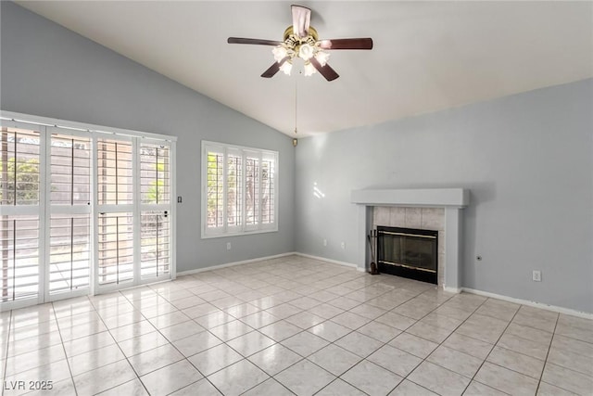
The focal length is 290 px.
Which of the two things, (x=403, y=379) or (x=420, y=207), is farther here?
(x=420, y=207)

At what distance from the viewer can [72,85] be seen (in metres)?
3.79

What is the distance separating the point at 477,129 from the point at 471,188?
0.82 m

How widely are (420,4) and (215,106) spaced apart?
12.3 ft

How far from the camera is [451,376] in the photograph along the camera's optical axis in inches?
86.4

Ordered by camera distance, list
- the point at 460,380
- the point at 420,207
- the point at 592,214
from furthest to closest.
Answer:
the point at 420,207 → the point at 592,214 → the point at 460,380

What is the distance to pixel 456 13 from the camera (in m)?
2.55

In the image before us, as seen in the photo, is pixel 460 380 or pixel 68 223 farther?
pixel 68 223

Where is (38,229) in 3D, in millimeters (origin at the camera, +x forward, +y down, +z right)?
(3527, 385, -3156)

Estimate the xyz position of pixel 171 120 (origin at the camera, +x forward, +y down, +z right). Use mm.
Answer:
(4699, -1268, -2030)

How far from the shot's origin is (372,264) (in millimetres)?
5000

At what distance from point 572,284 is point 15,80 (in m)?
6.87

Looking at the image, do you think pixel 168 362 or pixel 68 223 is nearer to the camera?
pixel 168 362

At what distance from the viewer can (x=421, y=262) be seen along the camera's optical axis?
456 centimetres

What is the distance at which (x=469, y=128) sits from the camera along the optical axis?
406cm

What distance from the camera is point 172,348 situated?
257 centimetres

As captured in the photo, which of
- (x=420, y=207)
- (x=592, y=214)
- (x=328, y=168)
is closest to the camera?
(x=592, y=214)

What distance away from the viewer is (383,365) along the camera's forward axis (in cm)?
232

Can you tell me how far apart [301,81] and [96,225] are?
346 cm

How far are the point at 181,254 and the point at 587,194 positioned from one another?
5.52 metres

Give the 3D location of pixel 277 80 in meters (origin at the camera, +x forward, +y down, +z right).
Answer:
(4.17, -1.70, -0.27)

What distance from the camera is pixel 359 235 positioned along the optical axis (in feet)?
17.0

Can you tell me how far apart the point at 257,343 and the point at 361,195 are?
3.13 metres
